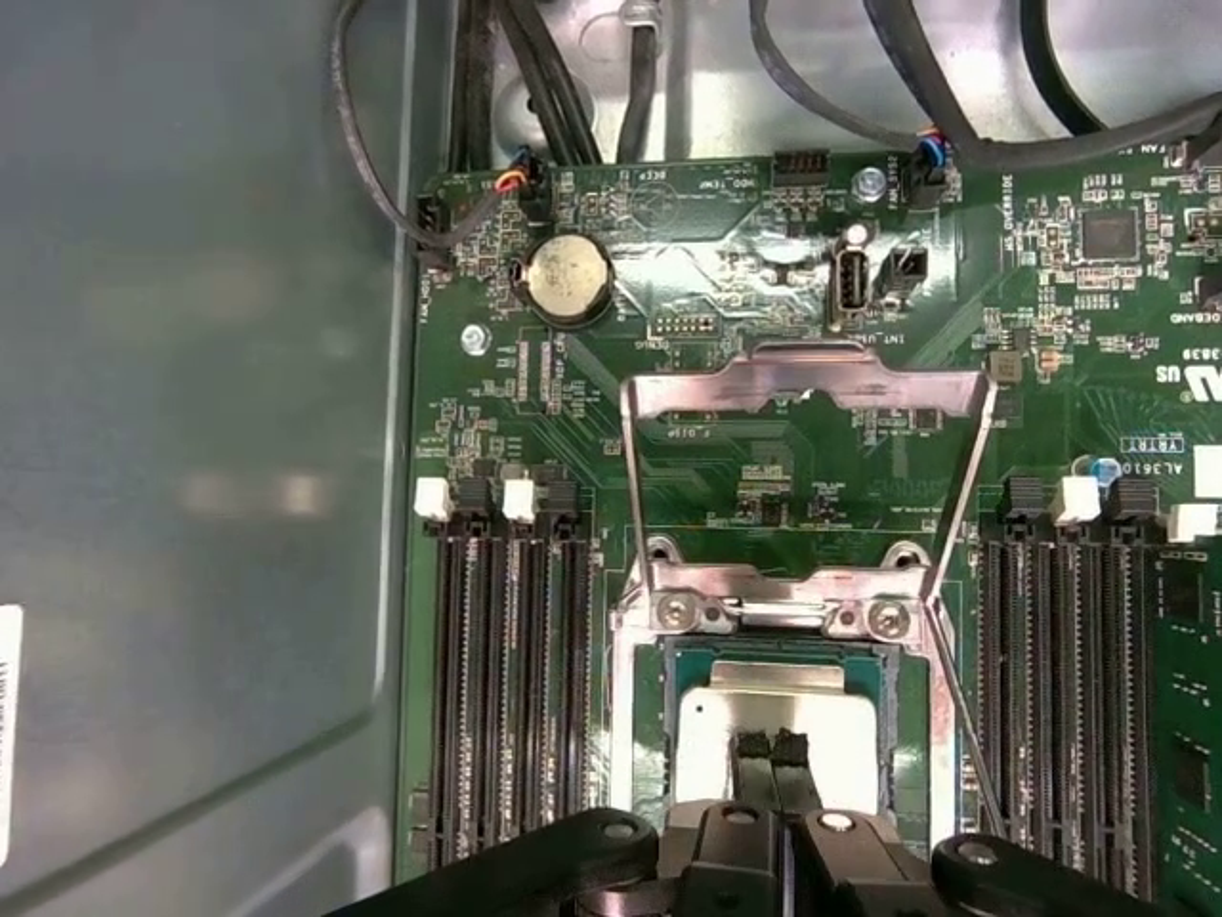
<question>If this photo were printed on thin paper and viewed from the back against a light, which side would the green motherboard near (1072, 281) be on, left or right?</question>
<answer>left</answer>
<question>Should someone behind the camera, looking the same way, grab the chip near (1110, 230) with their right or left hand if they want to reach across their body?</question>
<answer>left</answer>
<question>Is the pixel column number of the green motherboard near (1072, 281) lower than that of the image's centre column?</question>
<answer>no</answer>
